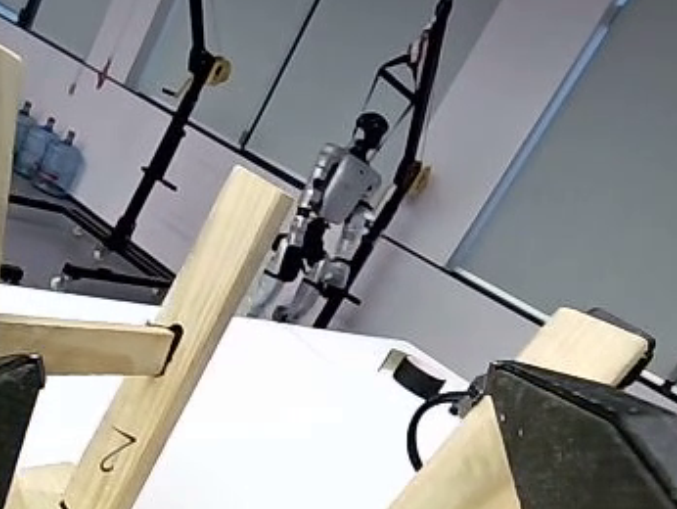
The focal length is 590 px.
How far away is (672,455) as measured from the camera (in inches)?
2.57

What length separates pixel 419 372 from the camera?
3.642 ft

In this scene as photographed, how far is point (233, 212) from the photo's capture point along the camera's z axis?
0.303m

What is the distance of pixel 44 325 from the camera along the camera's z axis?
0.211 m

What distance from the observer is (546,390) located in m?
0.085

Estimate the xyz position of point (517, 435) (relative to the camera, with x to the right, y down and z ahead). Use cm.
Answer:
(2.7, 2.8, 9.2)

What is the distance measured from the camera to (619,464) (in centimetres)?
6.6

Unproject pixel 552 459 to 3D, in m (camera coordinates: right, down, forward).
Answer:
(0.029, 0.028, 0.081)

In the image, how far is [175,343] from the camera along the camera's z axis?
313 mm

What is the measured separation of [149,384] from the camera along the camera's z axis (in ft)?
1.052

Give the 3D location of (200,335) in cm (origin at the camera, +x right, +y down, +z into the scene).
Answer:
(-7.5, 4.4, 31.2)

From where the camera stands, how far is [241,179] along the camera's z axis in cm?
30.2
